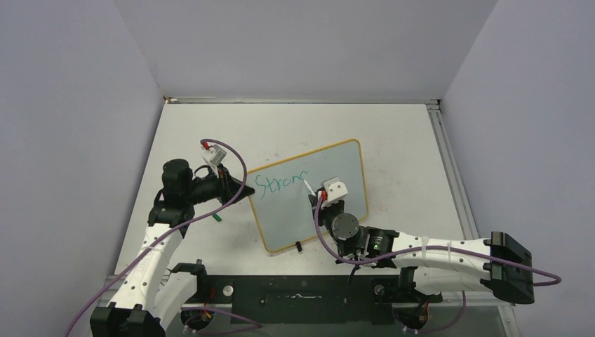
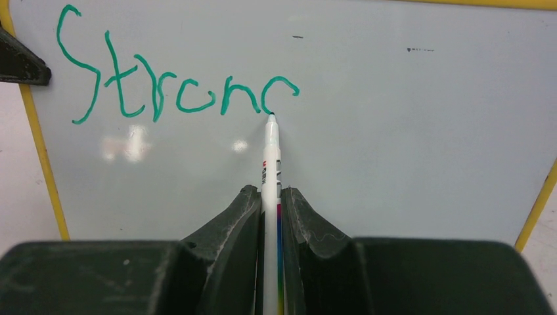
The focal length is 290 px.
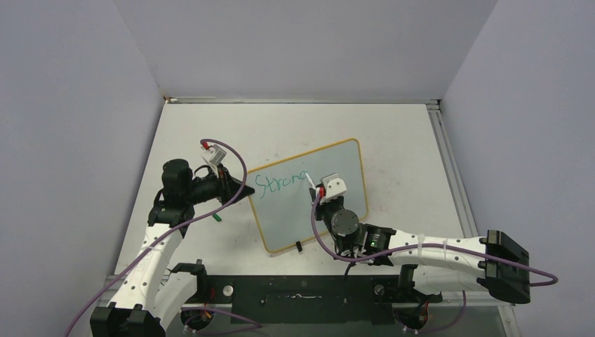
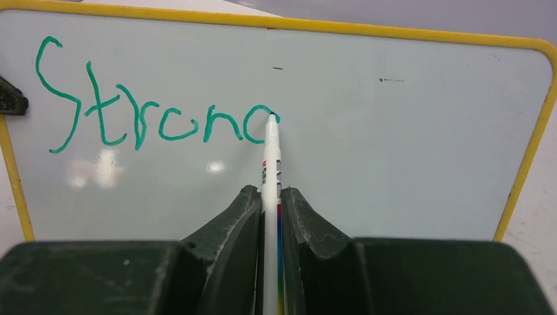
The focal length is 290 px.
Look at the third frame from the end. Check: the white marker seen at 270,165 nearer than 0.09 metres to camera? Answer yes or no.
no
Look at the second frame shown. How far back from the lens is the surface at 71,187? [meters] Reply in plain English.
Maybe 0.207 metres.
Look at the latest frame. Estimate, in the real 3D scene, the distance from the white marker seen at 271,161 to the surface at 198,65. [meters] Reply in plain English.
0.076 metres or so.
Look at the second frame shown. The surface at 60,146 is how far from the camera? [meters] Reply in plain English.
Around 0.195 metres.
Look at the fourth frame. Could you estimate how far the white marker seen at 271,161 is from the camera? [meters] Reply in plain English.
0.143 metres or so.
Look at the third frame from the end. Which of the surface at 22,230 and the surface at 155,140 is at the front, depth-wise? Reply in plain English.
The surface at 155,140, it seems.
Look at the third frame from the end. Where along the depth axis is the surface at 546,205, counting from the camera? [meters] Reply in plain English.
The surface at 546,205 sits about 0.349 metres away.
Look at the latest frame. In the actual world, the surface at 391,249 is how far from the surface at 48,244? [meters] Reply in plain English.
Close to 0.038 metres.
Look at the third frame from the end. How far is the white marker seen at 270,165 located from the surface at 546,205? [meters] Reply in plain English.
About 0.401 metres, straight-line.
